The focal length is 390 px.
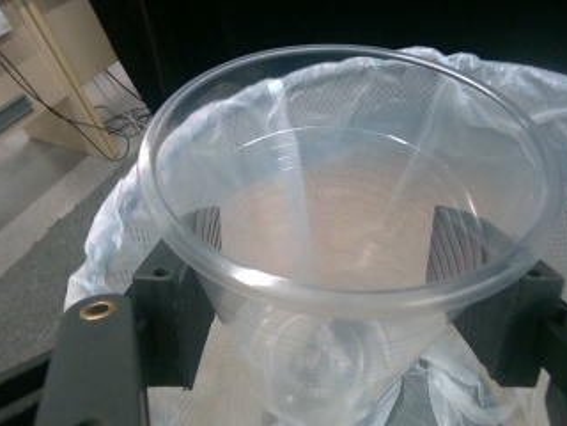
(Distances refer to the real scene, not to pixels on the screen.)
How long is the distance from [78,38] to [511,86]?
156.9 centimetres

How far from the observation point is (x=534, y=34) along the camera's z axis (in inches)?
25.94

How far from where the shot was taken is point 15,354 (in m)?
1.09

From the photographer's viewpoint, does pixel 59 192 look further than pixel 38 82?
Yes

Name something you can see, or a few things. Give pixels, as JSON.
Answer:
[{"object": "clear plastic cup", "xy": [335, 201]}]

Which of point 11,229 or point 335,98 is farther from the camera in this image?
point 11,229

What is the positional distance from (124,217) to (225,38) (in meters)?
1.14

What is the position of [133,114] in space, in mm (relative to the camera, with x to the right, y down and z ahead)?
(-714, -469, 1835)

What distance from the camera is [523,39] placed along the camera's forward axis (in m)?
0.67

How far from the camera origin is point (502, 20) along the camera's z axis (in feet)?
2.22

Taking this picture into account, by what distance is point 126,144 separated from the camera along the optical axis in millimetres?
1724

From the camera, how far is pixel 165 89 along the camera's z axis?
55.19 inches

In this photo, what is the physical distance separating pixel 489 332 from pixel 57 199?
1.73 meters

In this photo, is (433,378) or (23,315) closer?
(433,378)

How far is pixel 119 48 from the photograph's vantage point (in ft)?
4.24

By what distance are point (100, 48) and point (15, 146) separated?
75.9 centimetres

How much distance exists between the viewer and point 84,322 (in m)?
0.07

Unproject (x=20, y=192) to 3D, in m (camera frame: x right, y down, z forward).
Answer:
(-1.092, -0.085, 1.591)
